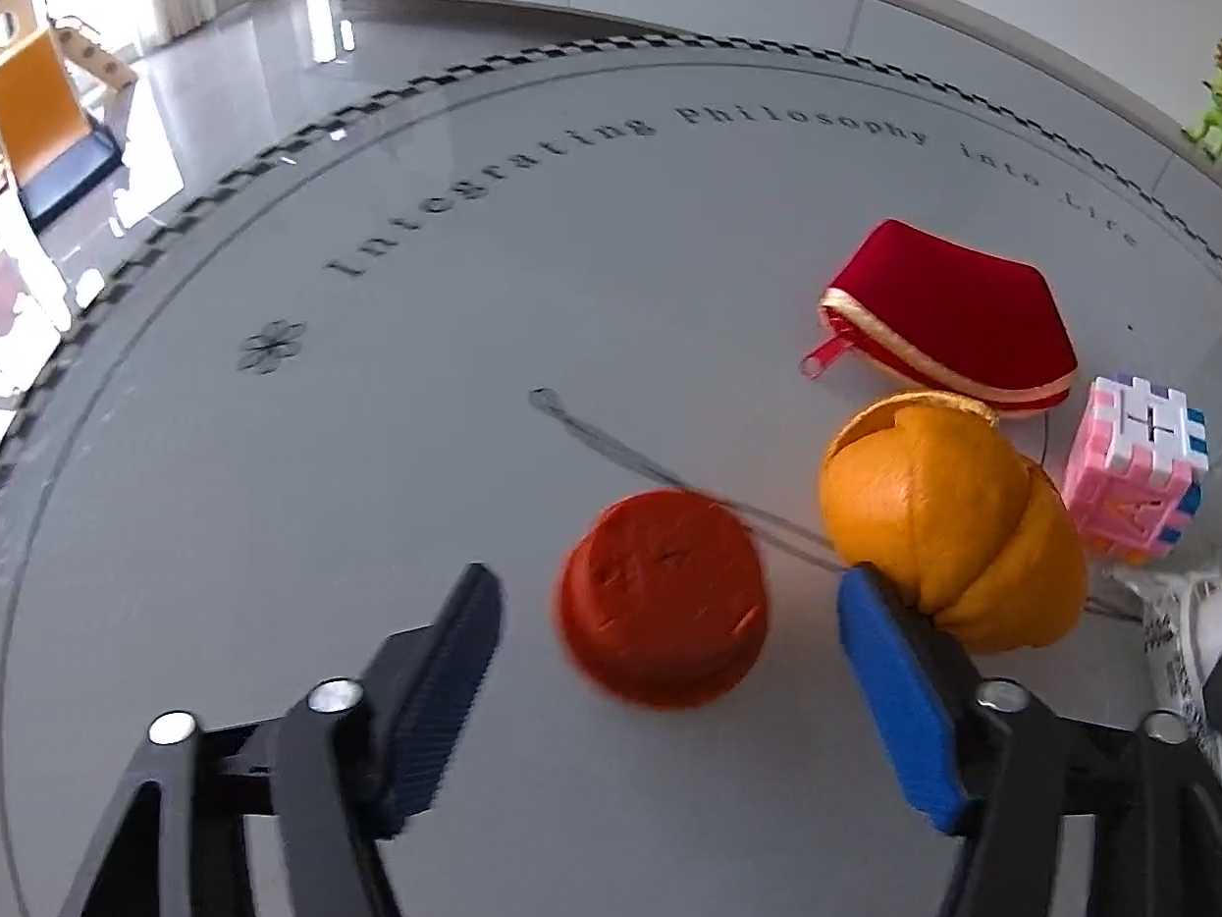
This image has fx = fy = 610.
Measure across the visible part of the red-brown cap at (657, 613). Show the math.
Physical span ≈ 4.3 cm
Edge pixels: (600, 687), (734, 515)
Span in the image = √((734 − 600)² + (687 − 515)²) = 218 px
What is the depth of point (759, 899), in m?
0.099
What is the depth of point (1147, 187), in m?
0.781
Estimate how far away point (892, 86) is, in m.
0.351
